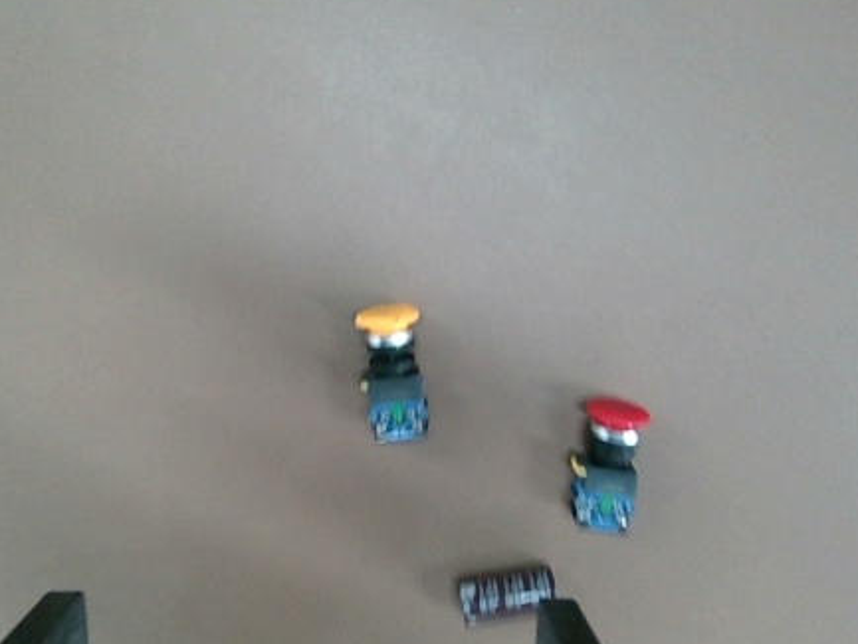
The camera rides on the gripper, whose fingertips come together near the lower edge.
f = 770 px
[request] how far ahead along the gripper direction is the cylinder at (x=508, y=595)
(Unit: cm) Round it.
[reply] 31 cm
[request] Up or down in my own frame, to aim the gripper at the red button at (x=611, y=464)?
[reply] Down
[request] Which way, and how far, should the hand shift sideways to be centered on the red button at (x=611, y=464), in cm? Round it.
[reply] Right: 16 cm
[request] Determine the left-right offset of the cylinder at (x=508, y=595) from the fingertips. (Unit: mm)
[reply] Right: 103 mm
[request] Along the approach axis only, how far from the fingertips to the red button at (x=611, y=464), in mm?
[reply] 304 mm
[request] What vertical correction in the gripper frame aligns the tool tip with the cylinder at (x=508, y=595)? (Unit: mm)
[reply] Down: 143 mm
